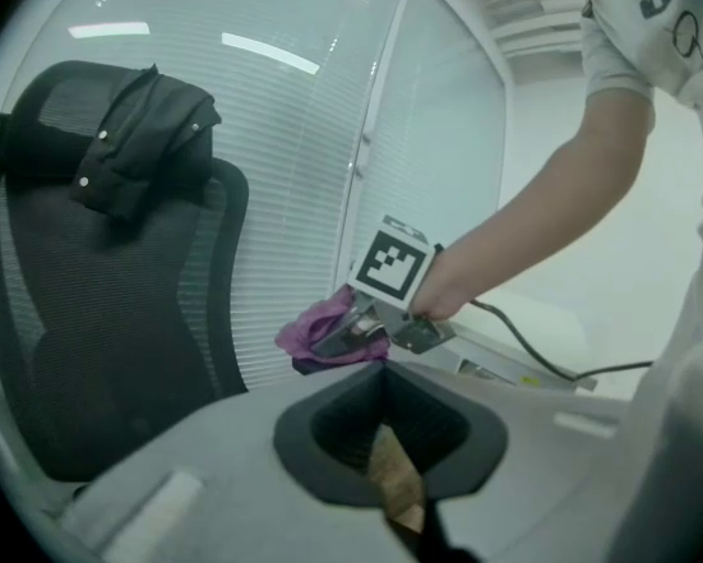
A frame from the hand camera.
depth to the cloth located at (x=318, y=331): 0.24 metres.
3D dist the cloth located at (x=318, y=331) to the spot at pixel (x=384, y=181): 0.52 metres.
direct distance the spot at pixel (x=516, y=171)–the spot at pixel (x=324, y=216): 1.38 metres.
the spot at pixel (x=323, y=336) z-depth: 0.23 metres.
